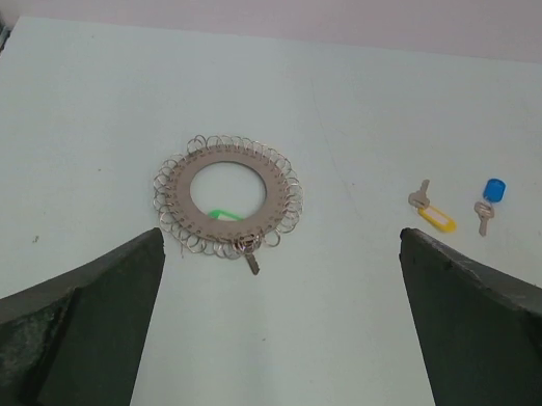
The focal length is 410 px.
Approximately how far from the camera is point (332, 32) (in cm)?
64.9

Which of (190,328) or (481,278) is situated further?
(190,328)

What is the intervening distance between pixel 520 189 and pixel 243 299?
41.4 cm

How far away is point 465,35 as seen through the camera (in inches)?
26.49

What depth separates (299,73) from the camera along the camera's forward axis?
61.0 cm

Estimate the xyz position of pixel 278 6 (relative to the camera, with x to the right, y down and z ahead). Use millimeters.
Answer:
(12, -297, 605)

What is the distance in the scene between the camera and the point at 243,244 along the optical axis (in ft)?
1.40

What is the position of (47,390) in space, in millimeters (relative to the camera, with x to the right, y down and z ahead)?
(-43, 36, 80)

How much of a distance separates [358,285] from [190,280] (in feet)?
0.56

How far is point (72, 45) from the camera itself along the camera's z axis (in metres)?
0.57

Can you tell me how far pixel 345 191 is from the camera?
0.49 meters

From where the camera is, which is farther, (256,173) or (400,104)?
(400,104)

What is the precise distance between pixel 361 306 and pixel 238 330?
0.13 metres

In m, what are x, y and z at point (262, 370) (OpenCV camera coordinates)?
(-0.008, 0.148, 0.361)

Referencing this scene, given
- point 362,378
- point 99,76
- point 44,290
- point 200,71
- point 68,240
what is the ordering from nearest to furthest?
1. point 44,290
2. point 362,378
3. point 68,240
4. point 99,76
5. point 200,71

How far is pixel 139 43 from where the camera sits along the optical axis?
594mm

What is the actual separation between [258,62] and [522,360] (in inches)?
23.26

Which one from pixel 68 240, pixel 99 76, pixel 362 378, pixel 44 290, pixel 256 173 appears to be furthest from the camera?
pixel 99 76

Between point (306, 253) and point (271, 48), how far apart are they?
1.182ft

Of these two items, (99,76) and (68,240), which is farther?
(99,76)

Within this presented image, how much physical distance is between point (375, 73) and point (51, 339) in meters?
0.64

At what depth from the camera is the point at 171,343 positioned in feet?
1.19

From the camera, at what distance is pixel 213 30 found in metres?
0.63
